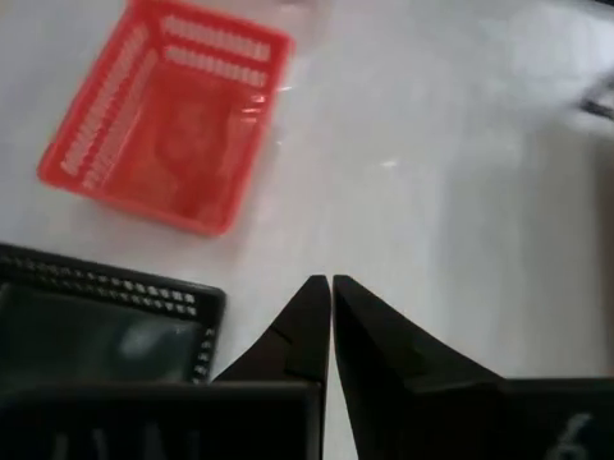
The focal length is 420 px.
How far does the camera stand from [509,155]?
341 millimetres

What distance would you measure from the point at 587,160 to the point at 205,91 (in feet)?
1.05

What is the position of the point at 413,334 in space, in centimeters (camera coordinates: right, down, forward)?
(1.9, 1.8, 7.3)

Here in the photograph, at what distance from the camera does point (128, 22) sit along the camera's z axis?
0.27 metres

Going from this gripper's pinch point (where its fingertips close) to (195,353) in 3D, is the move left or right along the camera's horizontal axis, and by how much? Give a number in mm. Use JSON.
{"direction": "left", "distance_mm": 77}

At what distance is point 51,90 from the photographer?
11.71 inches

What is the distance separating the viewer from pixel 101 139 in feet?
0.88

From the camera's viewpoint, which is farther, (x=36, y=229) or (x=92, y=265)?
(x=36, y=229)

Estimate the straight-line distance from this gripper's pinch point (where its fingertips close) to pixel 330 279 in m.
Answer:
0.18

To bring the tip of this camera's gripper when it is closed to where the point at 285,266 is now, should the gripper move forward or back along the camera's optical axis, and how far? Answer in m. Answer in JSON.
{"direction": "forward", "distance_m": 0.174}

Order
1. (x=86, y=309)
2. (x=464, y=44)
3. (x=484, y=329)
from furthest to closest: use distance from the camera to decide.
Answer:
(x=464, y=44) → (x=484, y=329) → (x=86, y=309)

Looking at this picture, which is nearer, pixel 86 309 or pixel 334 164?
pixel 86 309

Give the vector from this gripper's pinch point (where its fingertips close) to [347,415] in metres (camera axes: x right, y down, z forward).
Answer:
(0.016, 0.098, 0.150)

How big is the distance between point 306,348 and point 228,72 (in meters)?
0.28

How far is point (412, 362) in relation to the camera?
0.209 feet

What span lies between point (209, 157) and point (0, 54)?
173mm

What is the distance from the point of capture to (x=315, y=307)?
84 mm

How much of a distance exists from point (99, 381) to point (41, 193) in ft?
0.43

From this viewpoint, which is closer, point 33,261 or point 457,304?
point 33,261

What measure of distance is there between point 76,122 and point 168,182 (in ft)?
0.23

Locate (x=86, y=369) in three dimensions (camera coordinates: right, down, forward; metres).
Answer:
(-0.129, 0.082, 0.241)

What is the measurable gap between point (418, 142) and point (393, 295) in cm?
12.6

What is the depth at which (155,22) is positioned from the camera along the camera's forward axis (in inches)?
11.25

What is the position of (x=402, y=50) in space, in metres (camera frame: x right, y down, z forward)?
(0.082, -0.155, 0.359)

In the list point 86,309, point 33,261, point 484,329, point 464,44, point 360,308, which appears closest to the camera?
point 360,308

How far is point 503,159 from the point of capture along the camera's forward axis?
0.34 m

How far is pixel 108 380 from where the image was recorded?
24.2 centimetres
